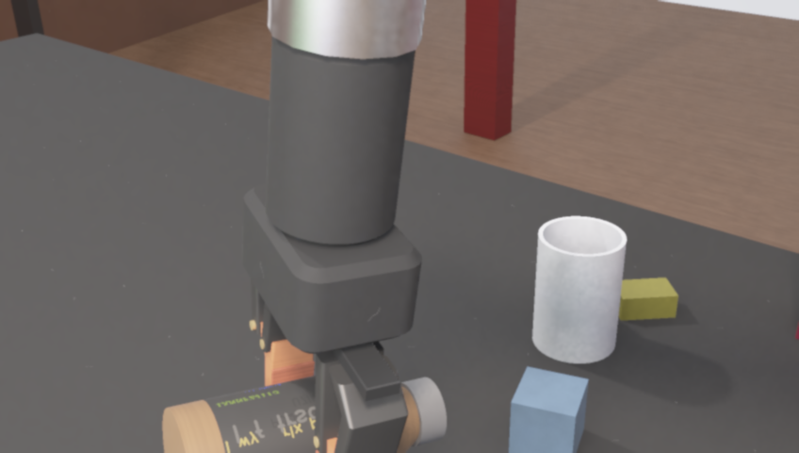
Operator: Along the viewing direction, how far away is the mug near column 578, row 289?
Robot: Roughly 66.0 centimetres.
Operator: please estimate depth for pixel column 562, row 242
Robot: Approximately 71.0 centimetres.
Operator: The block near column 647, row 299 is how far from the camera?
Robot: The camera is 73.4 centimetres from the block near column 647, row 299.
